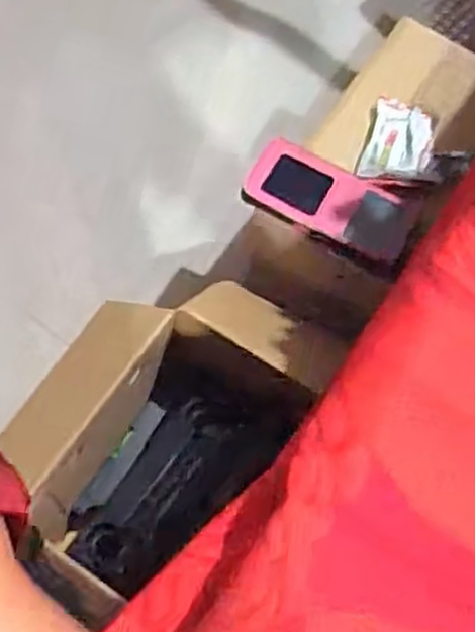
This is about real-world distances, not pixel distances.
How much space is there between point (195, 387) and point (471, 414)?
1.526ft

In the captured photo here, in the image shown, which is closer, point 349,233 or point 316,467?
point 316,467

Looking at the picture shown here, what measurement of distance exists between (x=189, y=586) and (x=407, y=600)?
109 millimetres

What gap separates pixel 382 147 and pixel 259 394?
0.29 m

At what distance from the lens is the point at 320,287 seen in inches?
31.52

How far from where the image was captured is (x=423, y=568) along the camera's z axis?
0.35m

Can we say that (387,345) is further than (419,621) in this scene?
Yes

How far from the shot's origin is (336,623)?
13.18 inches

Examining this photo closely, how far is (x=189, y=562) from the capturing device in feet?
1.32

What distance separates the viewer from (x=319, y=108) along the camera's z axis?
3.769 feet

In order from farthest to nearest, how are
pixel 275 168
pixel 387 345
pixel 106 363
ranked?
pixel 275 168
pixel 106 363
pixel 387 345

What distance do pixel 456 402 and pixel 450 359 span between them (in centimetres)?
2.1

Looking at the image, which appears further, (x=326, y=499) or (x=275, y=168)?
(x=275, y=168)

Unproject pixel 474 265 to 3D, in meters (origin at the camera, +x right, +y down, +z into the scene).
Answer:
(0.125, -0.027, 0.424)

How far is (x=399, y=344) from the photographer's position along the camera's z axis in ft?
1.35

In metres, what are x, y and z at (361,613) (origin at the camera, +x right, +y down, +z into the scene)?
(0.051, 0.122, 0.337)

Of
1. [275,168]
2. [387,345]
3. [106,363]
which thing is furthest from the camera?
[275,168]

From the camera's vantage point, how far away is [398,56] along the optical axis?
983mm

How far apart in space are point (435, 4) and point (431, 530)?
1.11 m

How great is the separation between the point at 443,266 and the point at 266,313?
16.18 inches

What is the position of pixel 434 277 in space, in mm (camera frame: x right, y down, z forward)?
(104, -21, 427)

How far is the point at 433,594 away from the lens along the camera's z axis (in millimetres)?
346

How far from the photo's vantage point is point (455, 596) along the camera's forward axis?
1.144 feet
